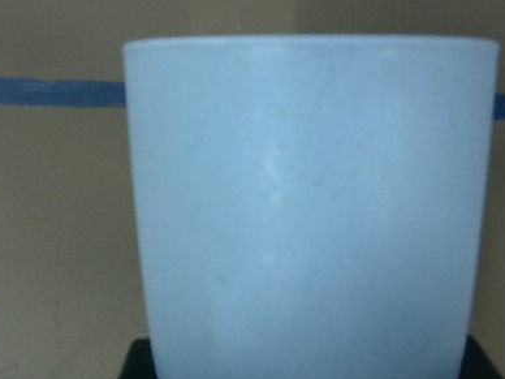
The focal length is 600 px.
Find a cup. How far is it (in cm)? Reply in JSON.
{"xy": [309, 169], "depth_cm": 9.8}
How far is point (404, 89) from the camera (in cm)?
9.8
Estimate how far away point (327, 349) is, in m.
0.107
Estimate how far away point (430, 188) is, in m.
0.104
